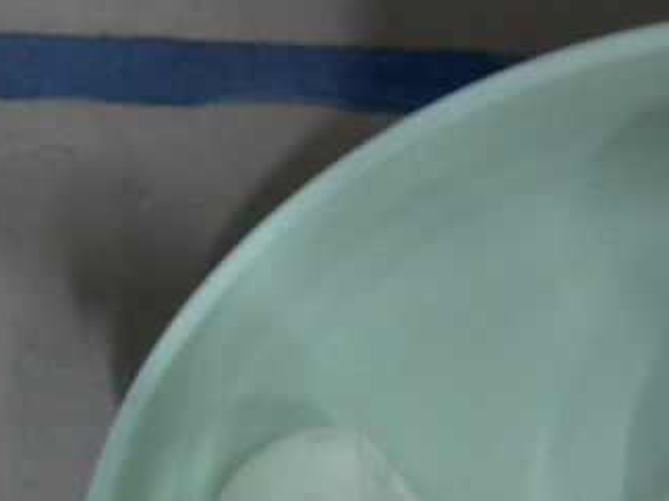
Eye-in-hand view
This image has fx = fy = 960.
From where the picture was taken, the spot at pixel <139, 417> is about 5 inches away.
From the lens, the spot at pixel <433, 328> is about 6 inches away.
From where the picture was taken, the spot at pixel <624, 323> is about 6 inches away.
